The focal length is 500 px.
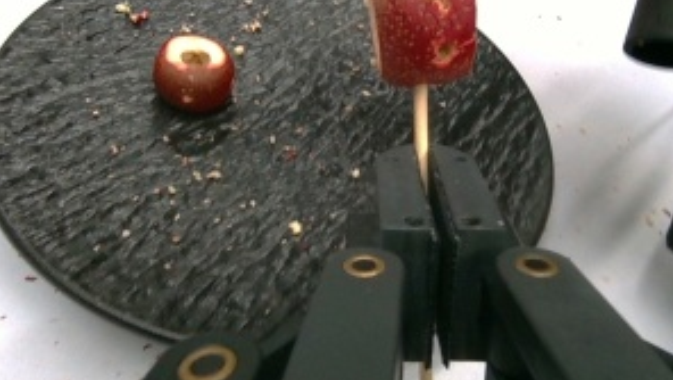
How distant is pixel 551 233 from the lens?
19.8 centimetres

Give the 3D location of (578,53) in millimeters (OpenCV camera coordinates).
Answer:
(147, -83, 285)

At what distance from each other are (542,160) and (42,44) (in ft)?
0.638

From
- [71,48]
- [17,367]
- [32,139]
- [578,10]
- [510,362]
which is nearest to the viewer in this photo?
[510,362]

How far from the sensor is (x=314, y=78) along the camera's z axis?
217 mm

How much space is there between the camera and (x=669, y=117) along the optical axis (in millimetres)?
261

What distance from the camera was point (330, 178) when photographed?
0.185 metres

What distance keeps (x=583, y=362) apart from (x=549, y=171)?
5.88 inches

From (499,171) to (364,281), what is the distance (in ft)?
0.450

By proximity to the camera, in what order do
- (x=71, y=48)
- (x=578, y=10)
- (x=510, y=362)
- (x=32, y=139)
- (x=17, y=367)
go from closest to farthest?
(x=510, y=362) → (x=17, y=367) → (x=32, y=139) → (x=71, y=48) → (x=578, y=10)

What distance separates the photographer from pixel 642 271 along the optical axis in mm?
193

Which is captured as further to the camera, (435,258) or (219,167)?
(219,167)

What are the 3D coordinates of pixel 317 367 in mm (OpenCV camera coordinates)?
(-2, 19, 55)

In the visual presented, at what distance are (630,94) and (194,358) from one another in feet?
0.944

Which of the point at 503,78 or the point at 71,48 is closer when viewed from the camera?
the point at 71,48

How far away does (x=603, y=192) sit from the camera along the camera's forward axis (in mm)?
217

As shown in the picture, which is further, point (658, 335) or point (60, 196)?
point (658, 335)

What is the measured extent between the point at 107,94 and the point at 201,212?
0.062 meters

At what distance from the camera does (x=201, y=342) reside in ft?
0.207

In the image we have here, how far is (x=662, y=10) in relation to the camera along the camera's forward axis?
122mm

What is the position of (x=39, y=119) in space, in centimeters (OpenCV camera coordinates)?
(-9.7, -2.3, 16.6)

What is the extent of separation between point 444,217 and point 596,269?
0.141 meters

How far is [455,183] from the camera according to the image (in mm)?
89
